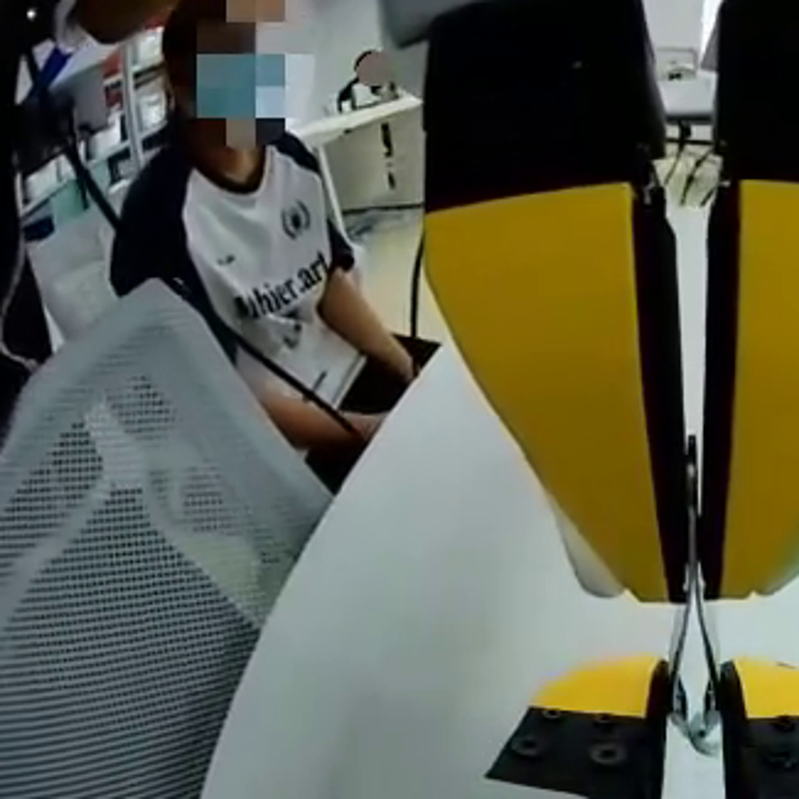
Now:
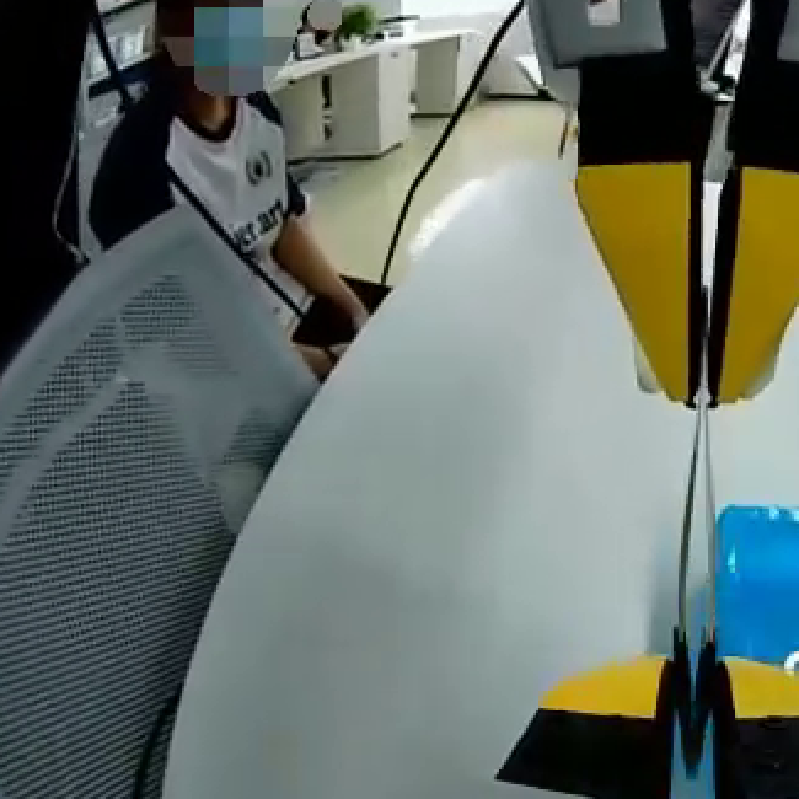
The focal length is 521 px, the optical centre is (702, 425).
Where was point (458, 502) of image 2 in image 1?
[497, 682]
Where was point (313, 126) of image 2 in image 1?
[376, 175]
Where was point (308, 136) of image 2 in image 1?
[370, 185]
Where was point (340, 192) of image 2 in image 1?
[406, 241]
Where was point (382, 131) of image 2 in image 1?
hidden
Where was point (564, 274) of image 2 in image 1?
hidden
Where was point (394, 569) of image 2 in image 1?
[417, 768]
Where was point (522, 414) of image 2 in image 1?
hidden
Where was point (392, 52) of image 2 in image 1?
hidden
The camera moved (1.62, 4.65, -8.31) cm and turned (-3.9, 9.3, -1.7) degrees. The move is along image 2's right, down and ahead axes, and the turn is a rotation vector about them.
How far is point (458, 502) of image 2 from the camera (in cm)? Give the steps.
Match in image 1: (497, 682)
Lens distortion: too large to triangulate
Depth by eye ≈ 25.1 cm
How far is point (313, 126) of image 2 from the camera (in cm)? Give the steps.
Match in image 1: (376, 175)
Lens distortion: too large to triangulate
Depth by eye ≈ 234.7 cm
